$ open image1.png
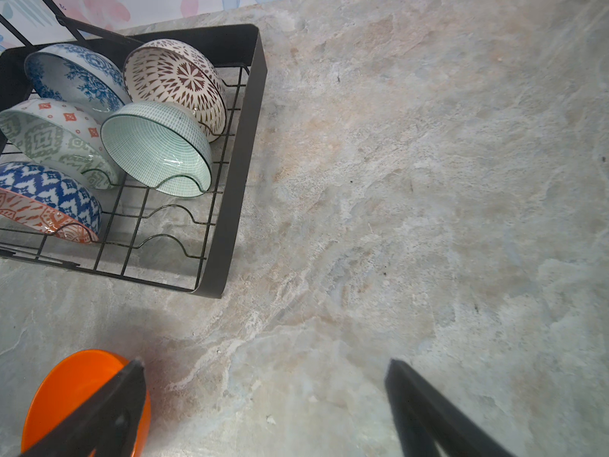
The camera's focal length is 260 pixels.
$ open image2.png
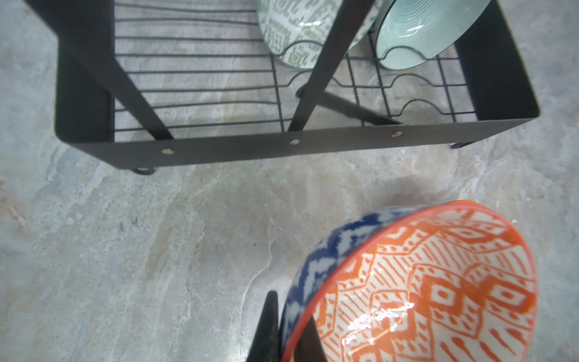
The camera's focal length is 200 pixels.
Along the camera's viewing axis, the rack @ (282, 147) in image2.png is 17.4 cm out.
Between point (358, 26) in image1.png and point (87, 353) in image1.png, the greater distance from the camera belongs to point (358, 26) in image1.png.
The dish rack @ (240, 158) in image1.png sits 25.9 cm from the camera.
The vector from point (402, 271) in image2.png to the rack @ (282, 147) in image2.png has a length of 11.9 cm.
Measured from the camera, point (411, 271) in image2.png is 11.9 cm away.
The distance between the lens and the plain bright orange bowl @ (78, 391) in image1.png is 21.8 cm.
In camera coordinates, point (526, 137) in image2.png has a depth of 29.6 cm.
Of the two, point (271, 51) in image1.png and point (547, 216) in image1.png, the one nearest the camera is point (547, 216) in image1.png.
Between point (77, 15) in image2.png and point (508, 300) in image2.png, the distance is 20.0 cm.
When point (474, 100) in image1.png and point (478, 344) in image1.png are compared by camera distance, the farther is point (474, 100) in image1.png.
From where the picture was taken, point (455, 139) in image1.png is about 30.2 cm away.
